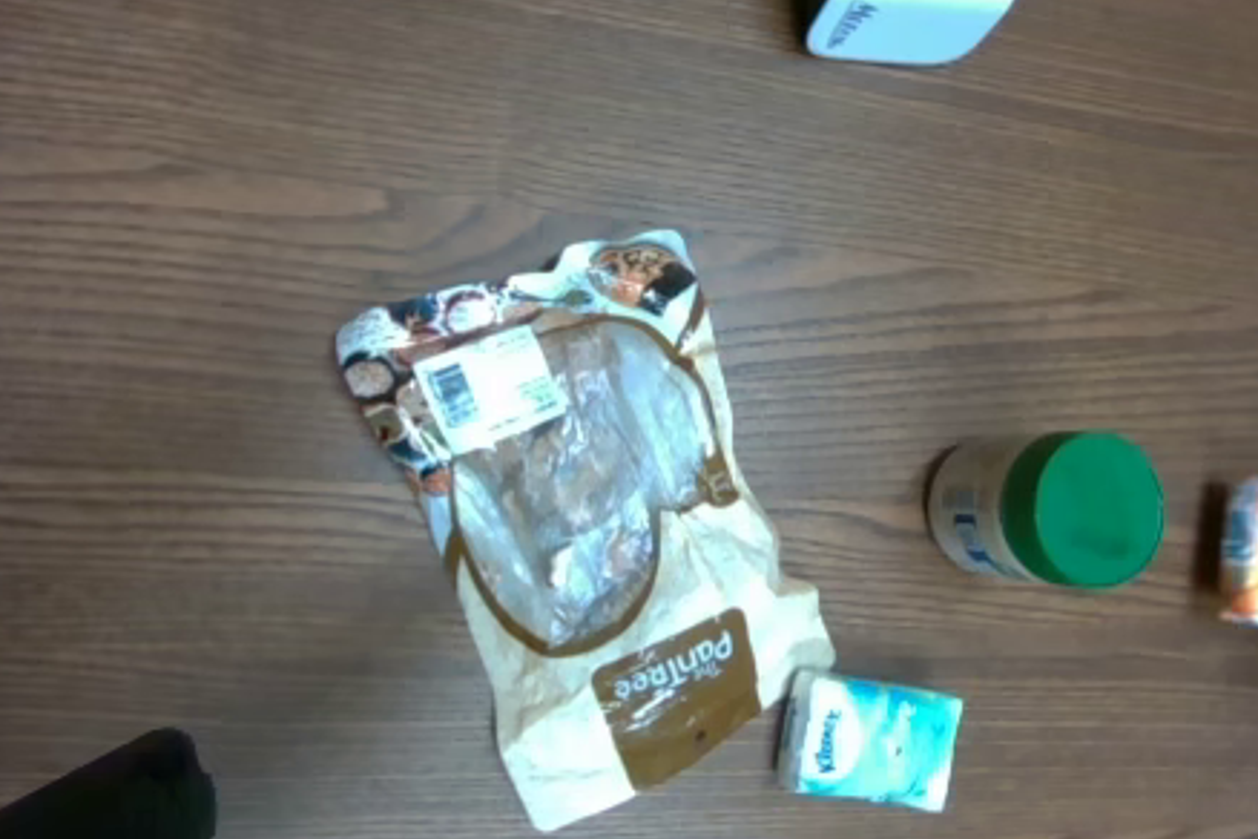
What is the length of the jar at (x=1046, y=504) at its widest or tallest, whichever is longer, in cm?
9.9 cm
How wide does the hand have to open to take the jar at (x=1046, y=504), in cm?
6.0 cm
